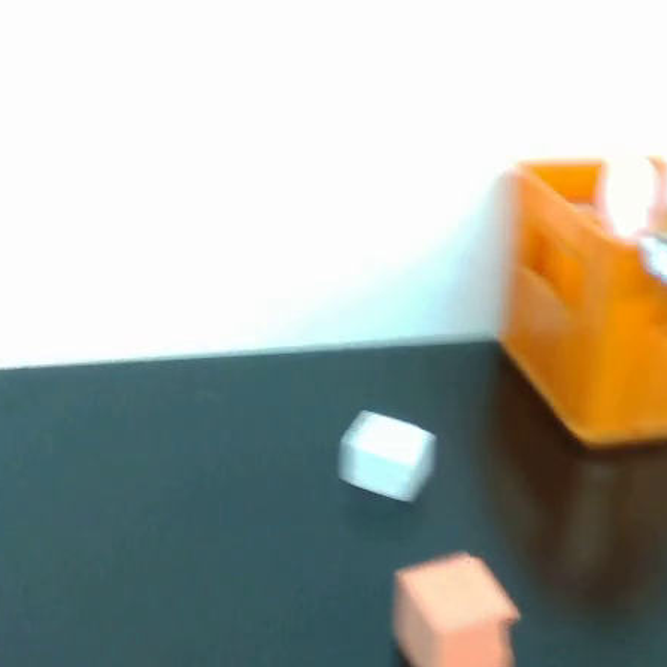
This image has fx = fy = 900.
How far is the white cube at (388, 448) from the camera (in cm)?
51.1
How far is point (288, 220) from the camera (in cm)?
59.2
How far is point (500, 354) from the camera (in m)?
0.662
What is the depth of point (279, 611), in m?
0.424
